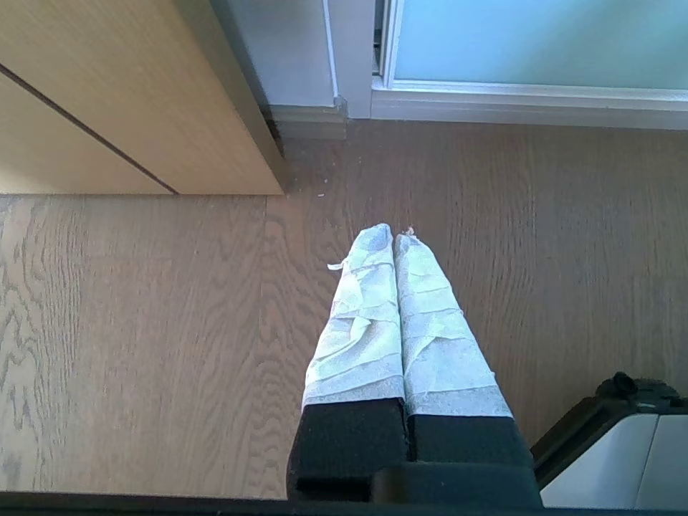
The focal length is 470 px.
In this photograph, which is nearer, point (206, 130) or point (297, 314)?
point (206, 130)

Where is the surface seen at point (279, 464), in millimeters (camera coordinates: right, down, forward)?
(-87, 279, 624)

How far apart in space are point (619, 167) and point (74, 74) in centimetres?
68.9

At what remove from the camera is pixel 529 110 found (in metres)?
0.656

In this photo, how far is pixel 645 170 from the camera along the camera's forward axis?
2.220ft

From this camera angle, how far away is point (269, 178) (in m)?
0.586

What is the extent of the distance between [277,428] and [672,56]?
26.12 inches

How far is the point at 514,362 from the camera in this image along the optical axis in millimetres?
639

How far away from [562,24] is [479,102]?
16.8cm

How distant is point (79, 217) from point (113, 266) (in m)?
0.091

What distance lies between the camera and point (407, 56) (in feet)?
1.819

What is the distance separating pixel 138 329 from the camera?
0.653 m

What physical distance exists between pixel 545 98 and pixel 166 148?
0.489 metres

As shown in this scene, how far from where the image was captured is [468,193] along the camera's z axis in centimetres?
67.7

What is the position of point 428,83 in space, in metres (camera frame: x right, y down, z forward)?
(0.113, -0.231, 0.619)

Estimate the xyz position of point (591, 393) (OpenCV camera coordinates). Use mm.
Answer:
(339, 185, 629)

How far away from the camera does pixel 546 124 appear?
0.690 metres

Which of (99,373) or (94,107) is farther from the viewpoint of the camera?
(99,373)

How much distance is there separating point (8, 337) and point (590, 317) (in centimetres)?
82.3

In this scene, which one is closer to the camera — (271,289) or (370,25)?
(370,25)

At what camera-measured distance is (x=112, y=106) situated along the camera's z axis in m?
0.392
